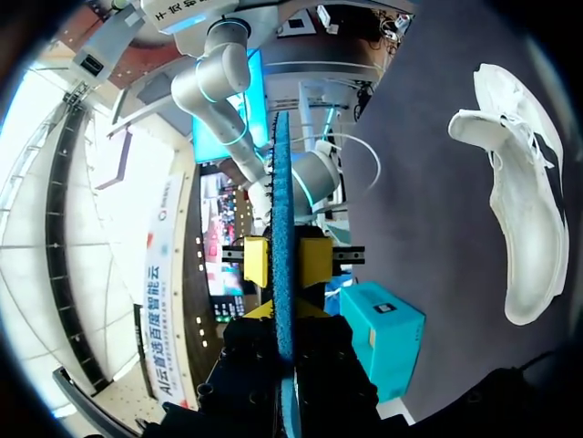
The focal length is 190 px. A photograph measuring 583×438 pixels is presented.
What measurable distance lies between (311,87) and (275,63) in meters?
1.162

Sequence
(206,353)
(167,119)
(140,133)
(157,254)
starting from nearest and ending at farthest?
(167,119), (140,133), (157,254), (206,353)

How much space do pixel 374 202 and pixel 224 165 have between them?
5.447 metres

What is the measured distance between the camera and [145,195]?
4307 millimetres

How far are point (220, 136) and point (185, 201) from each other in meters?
5.511

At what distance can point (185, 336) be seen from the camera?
4661 mm

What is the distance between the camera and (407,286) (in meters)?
0.435

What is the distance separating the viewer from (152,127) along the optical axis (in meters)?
2.952

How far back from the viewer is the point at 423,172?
1.125ft

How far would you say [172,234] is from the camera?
4.978 m

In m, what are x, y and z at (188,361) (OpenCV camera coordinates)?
(-3.330, 4.522, 4.454)

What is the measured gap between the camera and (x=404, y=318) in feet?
1.183

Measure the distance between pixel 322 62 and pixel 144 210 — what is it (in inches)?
222.70

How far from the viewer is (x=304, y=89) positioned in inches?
86.06

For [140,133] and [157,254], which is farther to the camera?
[157,254]

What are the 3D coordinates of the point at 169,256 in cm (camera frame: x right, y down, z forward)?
(-360.3, 99.8, 494.1)

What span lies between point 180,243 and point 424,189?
5883 mm

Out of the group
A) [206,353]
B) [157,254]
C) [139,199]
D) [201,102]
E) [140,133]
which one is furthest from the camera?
[206,353]

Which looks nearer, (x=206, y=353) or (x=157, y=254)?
(x=157, y=254)

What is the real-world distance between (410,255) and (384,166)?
0.900 feet

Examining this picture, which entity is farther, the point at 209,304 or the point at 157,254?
the point at 209,304

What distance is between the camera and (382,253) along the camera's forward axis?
60.6cm

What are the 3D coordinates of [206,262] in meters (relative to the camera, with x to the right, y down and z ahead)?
(-2.861, 1.326, 6.096)
